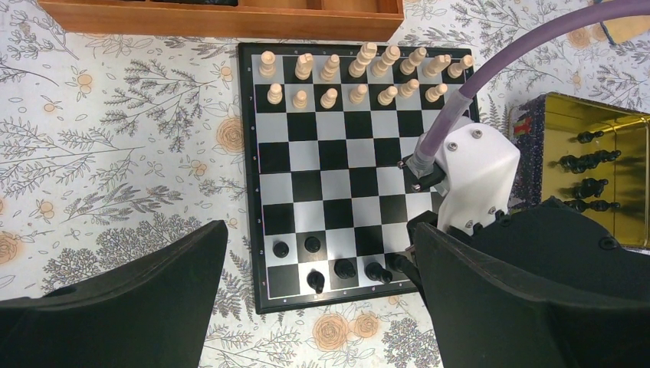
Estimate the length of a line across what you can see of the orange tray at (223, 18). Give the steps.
Actual span ≈ 34.3 cm
Opposite edges: (56, 21), (402, 21)
Span in the image = 402 − 56 = 346 px
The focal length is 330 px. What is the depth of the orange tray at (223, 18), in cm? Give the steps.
Distance = focal length × actual span ÷ span in the image = 330 × 34.3 ÷ 346 = 32.7 cm
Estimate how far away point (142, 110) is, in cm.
33.7
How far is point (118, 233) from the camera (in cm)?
32.3
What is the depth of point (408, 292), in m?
0.363
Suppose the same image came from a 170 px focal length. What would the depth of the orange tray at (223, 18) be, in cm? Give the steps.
Distance = focal length × actual span ÷ span in the image = 170 × 34.3 ÷ 346 = 16.9 cm
